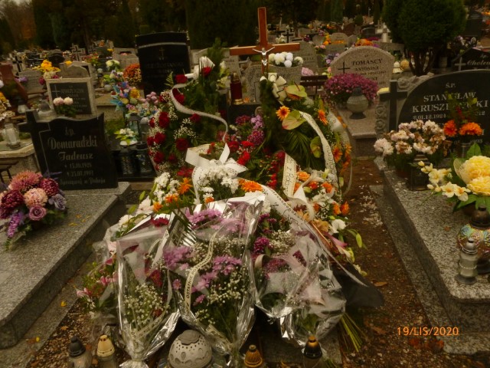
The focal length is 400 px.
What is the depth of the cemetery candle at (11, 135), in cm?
460.0
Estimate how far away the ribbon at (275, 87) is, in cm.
308.0
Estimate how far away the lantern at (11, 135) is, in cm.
460.0
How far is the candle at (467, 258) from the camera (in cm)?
192.2
